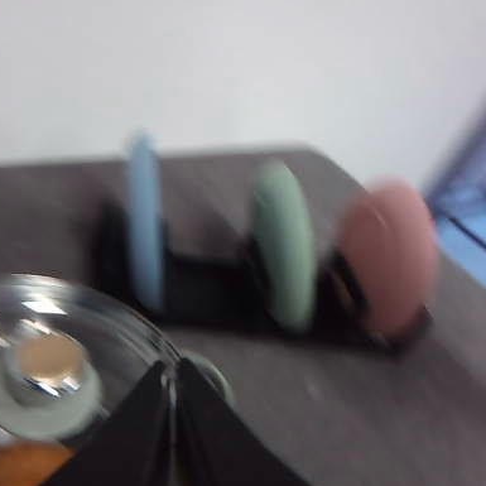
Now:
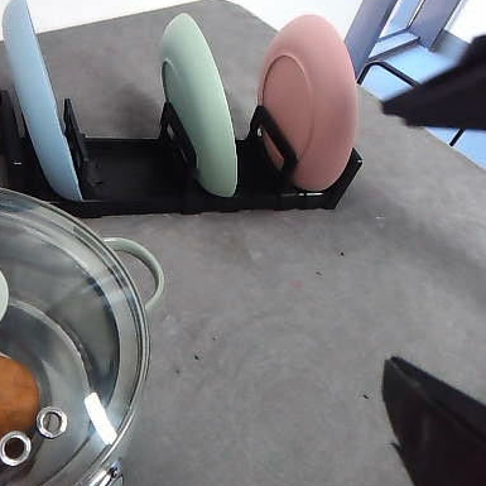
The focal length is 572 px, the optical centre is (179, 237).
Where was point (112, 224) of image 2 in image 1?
[182, 335]
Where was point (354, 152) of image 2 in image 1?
[424, 308]
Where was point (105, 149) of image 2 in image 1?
[187, 267]
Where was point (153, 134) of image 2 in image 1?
[233, 260]
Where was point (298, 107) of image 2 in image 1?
[371, 257]
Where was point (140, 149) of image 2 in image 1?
[217, 270]
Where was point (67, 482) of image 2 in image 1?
out of view
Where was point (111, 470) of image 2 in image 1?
out of view
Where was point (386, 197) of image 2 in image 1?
[450, 354]
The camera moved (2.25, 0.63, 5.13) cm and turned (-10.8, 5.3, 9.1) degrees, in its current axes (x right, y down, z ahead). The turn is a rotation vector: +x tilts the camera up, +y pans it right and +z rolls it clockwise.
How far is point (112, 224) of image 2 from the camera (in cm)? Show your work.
Match in image 1: (182, 335)
Lens distortion: small
Without the rotation = (182, 335) rotated by (10.8, -5.3, -9.1) degrees = (136, 229)
Shift in x = 136 - 112 = 24 px
Pixels from centre = 136 - 179 = -43 px
Depth = (focal length × move right - pixels from centre × move ahead) / shift = (572 × 2.25 - (-43) × 5.13) / 24 = (1287 - (-220.59)) / 24 = 1507.59 / 24 = 62.8 cm
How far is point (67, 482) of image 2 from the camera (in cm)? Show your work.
Match in image 1: out of view, so can't triangulate
Estimated depth ≈ 29.9 cm
